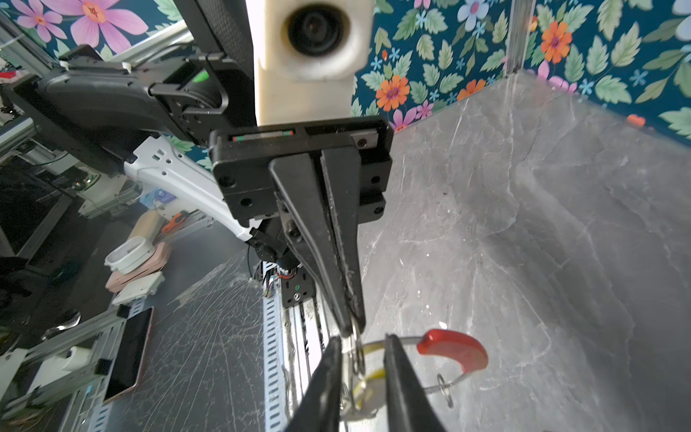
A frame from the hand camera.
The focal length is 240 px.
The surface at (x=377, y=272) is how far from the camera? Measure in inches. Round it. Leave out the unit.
19
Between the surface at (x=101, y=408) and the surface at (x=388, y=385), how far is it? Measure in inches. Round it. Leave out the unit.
29
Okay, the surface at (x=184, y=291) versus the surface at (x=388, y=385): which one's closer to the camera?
surface at (x=388, y=385)
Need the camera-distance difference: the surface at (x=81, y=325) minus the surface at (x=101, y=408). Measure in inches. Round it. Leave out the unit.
5
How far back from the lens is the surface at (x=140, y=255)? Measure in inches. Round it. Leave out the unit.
25
